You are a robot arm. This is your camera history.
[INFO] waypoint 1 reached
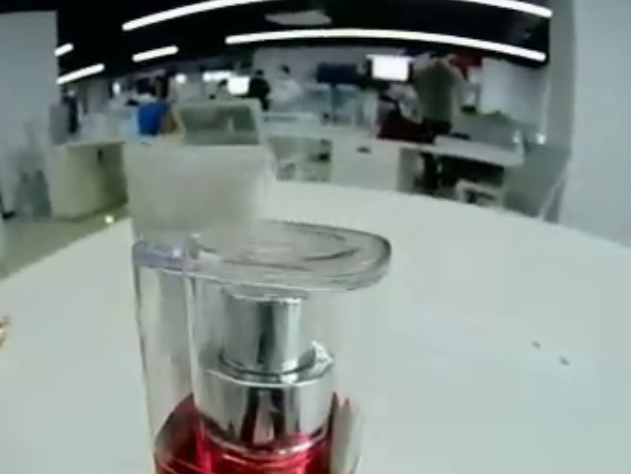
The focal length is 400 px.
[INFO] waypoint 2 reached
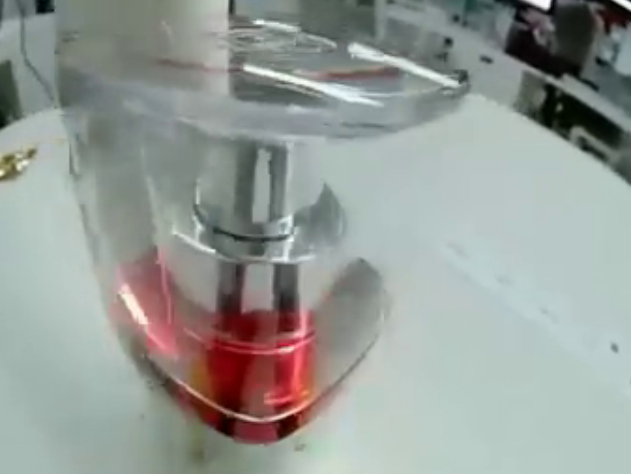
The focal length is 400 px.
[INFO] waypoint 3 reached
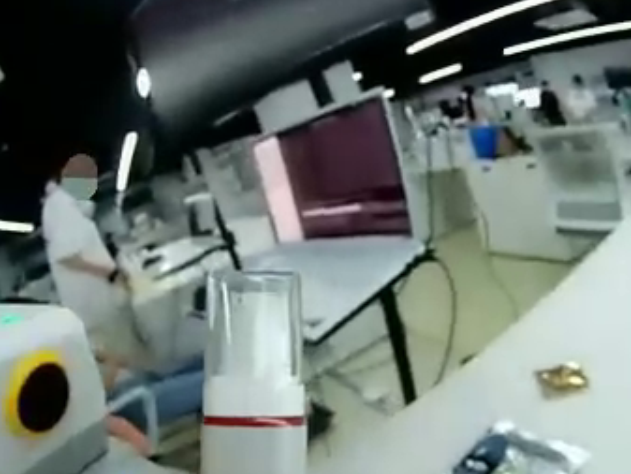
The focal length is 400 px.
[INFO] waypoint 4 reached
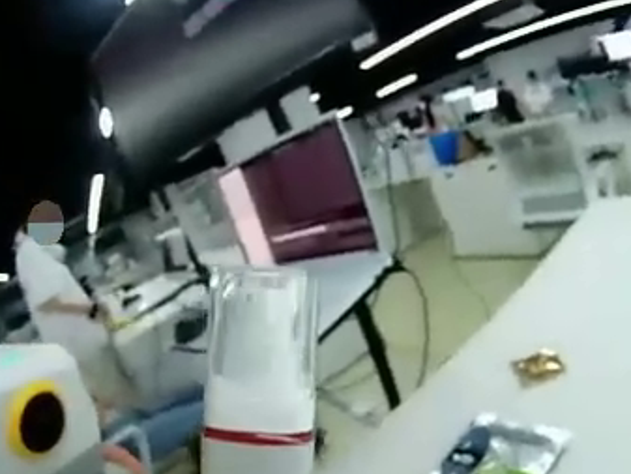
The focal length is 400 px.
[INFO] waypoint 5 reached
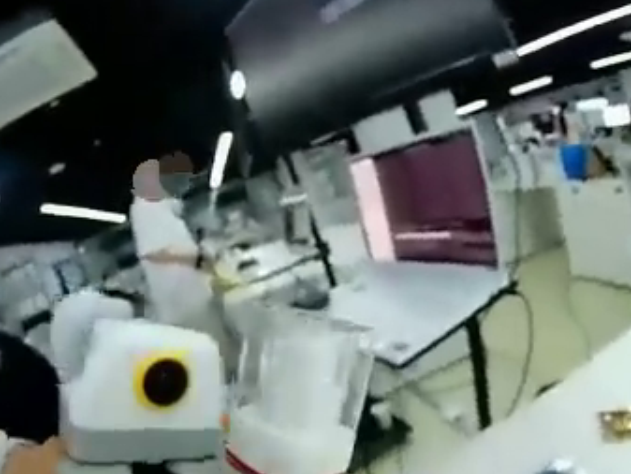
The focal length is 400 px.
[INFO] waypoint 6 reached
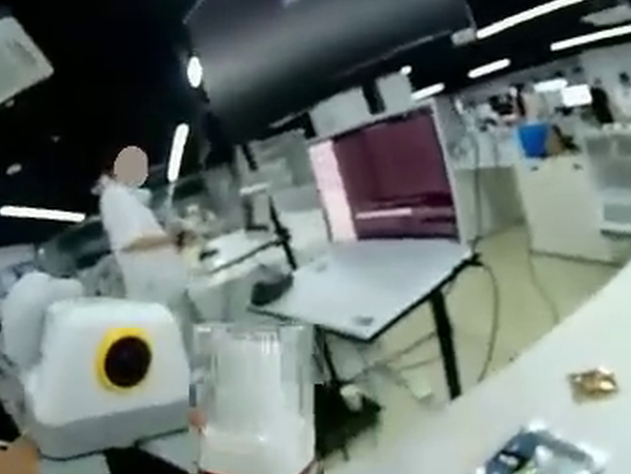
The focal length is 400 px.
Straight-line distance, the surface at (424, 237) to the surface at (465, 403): 29.2 cm.
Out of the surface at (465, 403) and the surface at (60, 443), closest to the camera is the surface at (60, 443).
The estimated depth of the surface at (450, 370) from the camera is 83.3 cm.
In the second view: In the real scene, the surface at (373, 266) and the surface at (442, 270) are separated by 5.5 cm, point to point.
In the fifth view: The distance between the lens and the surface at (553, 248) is 339.3 cm.
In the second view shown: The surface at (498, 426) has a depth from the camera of 18.6 cm.
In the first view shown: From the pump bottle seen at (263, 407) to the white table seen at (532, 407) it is 29.4 cm.
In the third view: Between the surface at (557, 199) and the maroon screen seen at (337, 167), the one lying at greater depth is the surface at (557, 199).
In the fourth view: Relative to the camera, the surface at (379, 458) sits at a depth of 38.5 cm.
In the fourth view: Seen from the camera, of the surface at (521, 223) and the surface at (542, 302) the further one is the surface at (521, 223).
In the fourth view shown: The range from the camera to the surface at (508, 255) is 266.8 cm.
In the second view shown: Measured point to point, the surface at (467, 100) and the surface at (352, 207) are 50.4 cm apart.
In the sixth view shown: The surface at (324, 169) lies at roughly 81.9 cm from the camera.
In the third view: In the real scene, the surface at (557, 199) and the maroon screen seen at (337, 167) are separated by 163.0 cm, point to point.
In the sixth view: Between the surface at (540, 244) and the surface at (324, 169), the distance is 251.7 cm.
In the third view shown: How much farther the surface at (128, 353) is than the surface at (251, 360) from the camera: 143.6 cm.
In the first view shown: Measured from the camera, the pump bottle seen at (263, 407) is 6.4 cm away.
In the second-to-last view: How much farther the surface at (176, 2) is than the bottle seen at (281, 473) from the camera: 209.2 cm.
